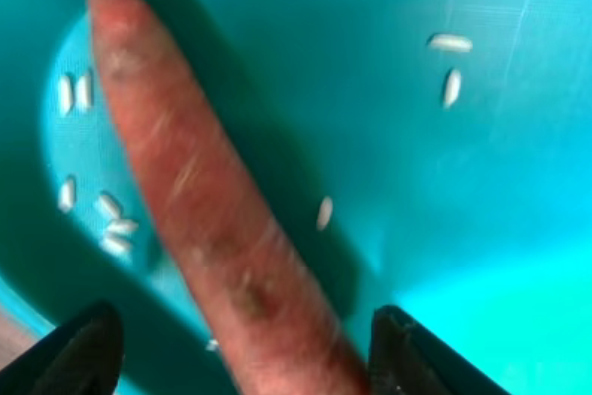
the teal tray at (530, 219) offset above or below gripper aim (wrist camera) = up 1.5 centimetres
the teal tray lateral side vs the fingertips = right
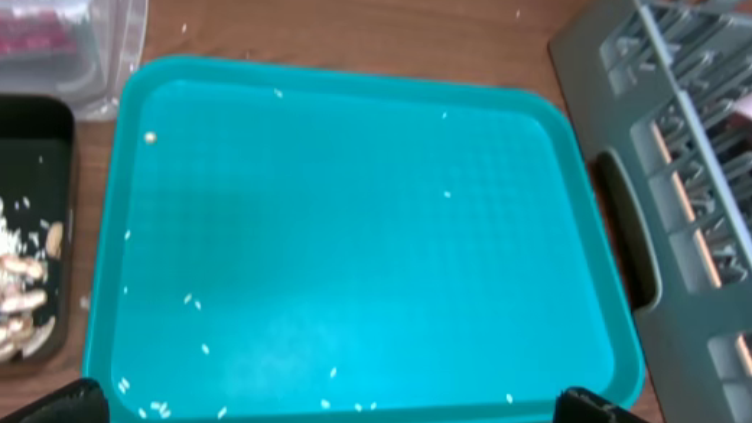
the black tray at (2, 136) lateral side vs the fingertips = left
